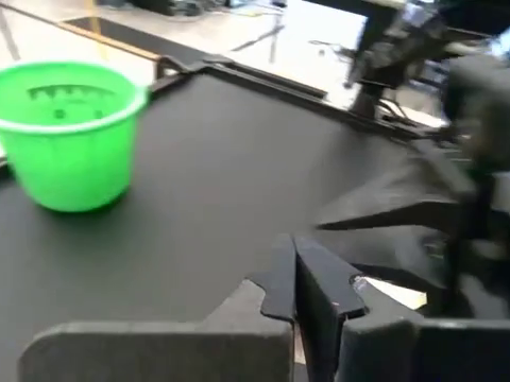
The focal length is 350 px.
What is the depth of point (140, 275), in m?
0.359
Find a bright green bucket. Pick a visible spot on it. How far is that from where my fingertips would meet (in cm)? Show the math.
Where the fingertips would meet: pixel (288, 254), depth ~ 11.0 cm
Bright green bucket: pixel (58, 107), depth ~ 42.6 cm
Forward = object depth - fingertip depth = 42.6 - 11.0 = 31.6 cm
Right of the fingertips ~ -25.7 cm
Down from the fingertips ~ -12.7 cm
Distance = sqrt(forward**2 + right**2 + down**2) = sqrt(31.6**2 + (-25.7)**2 + (-12.7)**2) = 42.7 cm
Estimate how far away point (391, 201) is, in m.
0.191
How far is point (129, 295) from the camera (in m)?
0.339
